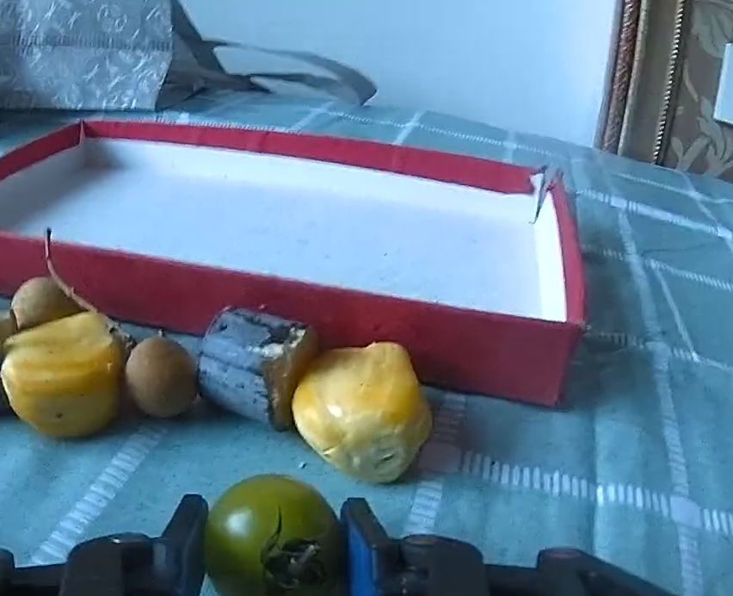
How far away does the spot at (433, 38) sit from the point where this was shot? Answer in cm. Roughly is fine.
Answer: about 75 cm
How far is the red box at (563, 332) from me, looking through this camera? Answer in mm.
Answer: about 218 mm
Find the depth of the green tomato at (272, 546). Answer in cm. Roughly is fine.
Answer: about 12 cm
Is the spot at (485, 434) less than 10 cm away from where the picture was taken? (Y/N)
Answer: N
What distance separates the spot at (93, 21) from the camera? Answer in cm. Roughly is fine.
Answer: about 52 cm
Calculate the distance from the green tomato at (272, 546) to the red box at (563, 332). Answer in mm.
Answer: about 138 mm
